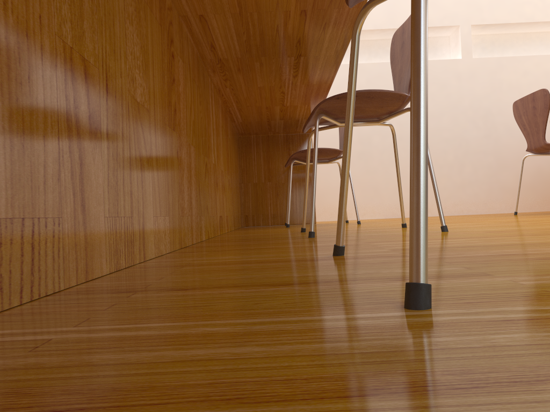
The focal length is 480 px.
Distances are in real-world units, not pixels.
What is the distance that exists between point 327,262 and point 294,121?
1.97 metres

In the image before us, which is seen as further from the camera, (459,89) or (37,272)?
(459,89)

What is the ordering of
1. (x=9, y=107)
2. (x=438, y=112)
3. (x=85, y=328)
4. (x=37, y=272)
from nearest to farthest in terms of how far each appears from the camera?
(x=85, y=328) < (x=9, y=107) < (x=37, y=272) < (x=438, y=112)

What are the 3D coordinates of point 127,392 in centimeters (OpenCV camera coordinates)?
(-6, 7, 18)

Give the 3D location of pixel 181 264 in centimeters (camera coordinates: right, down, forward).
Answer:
(-14, 8, 69)

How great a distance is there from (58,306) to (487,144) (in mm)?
3787

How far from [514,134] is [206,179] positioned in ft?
9.94

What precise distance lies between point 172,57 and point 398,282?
817mm

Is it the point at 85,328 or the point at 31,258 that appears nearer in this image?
the point at 85,328

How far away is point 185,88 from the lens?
1.20 metres

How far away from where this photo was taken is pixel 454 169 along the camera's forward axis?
366 centimetres

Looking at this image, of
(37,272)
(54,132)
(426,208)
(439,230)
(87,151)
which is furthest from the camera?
(439,230)

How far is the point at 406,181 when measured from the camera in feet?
12.0

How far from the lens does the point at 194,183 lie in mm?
1259

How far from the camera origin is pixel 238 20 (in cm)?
119

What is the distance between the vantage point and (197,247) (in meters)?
1.07

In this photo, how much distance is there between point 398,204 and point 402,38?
7.27ft

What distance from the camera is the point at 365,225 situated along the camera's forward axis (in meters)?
2.14

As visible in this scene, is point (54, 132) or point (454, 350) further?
point (54, 132)

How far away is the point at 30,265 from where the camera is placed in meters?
0.41

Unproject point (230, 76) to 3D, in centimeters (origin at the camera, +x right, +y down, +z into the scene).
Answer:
(-16, -45, 167)

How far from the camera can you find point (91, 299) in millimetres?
408

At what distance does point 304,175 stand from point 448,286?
2518 mm
